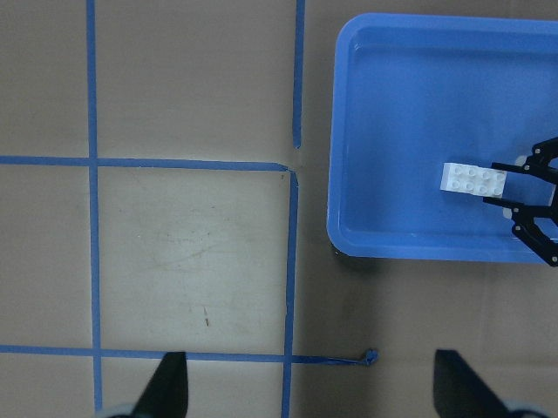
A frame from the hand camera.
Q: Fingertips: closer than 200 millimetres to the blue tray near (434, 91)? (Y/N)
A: N
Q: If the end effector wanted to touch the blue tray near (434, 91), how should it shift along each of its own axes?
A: right by 165 millimetres / up by 163 millimetres / forward by 325 millimetres
